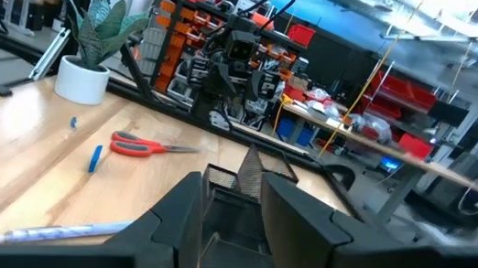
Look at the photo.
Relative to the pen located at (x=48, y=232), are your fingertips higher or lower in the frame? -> The fingertips are higher in the frame.
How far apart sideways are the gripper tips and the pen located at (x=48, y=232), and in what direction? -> Close to 154 mm to the left.
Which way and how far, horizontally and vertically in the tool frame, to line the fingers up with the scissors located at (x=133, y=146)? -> Move the gripper 126 mm to the left and 141 mm down.
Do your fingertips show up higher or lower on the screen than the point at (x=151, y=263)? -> The fingertips are higher in the shot.
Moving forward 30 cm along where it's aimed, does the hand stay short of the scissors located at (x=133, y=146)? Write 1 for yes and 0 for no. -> 1
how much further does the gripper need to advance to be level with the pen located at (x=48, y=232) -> Around 127 mm to go.
